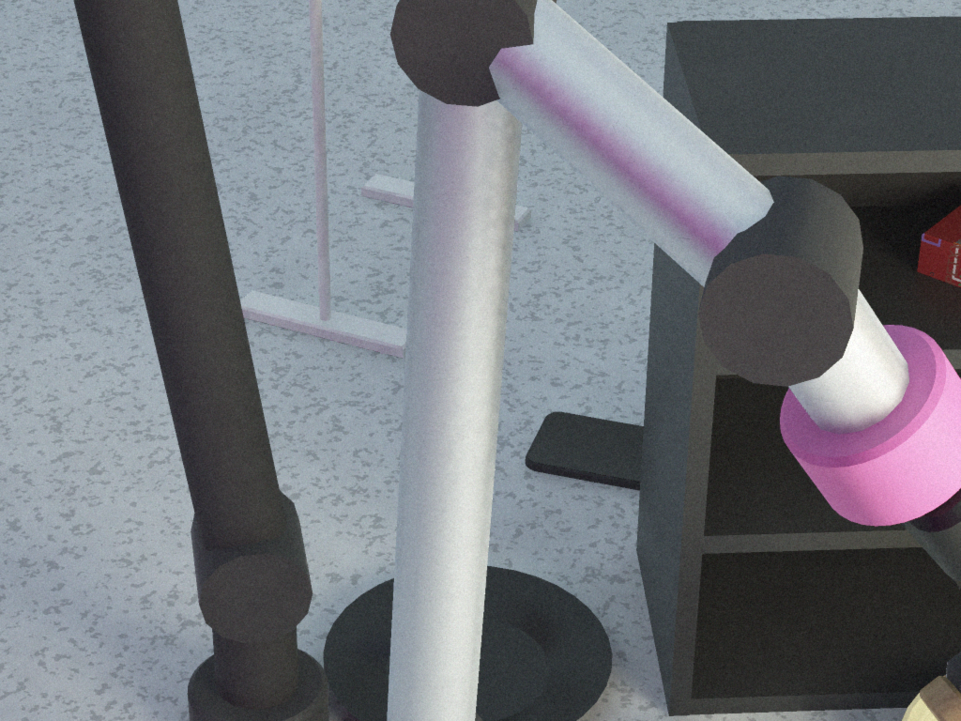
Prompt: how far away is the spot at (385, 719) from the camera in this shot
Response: around 1.47 m

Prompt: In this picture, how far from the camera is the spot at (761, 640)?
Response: around 1.54 m

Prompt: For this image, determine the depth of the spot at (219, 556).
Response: around 1.37 m

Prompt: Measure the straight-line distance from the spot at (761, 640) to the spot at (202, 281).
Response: around 0.50 m

